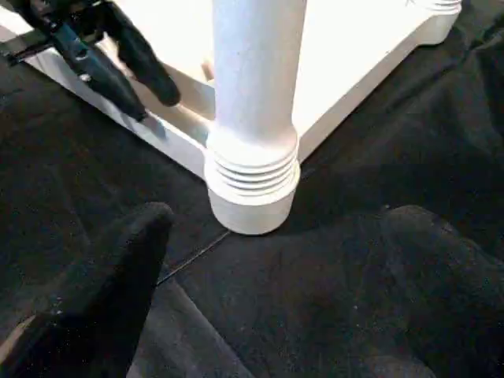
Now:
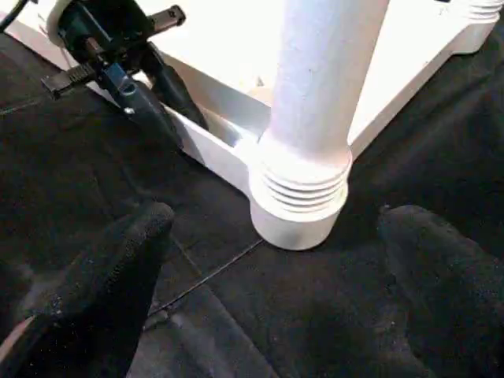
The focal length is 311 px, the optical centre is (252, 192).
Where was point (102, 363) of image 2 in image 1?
on the gripper
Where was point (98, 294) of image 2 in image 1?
on the gripper
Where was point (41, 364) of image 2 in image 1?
on the gripper
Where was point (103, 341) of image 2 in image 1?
on the gripper
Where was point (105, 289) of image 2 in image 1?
on the gripper
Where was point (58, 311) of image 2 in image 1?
on the gripper
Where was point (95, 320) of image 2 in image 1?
on the gripper
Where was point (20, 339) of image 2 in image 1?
on the gripper
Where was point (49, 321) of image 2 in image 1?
on the gripper
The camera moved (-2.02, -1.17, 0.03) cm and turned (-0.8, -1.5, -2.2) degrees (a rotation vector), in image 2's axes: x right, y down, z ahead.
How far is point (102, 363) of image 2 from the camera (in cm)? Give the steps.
Match in image 1: it moves with the camera, so can't triangulate
Depth ≈ 7.2 cm
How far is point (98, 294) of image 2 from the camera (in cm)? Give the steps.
Match in image 1: it moves with the camera, so can't triangulate
Depth ≈ 6.8 cm
